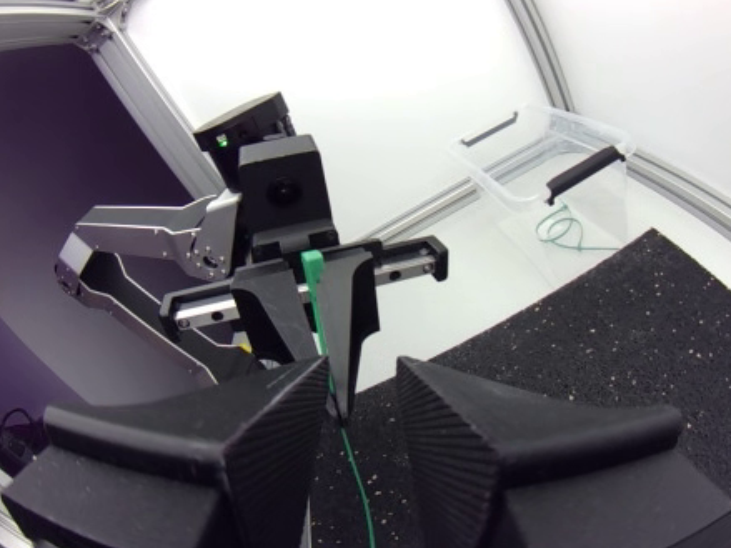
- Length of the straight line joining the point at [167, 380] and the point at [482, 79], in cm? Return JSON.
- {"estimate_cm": 165.2}
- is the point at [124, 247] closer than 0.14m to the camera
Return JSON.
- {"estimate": false}
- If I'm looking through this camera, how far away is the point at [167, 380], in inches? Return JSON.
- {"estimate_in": 58.9}
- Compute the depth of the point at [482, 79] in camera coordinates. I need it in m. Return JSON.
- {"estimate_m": 0.671}
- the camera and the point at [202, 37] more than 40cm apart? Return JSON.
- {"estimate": true}
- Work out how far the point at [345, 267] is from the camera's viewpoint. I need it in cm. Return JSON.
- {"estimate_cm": 17.9}
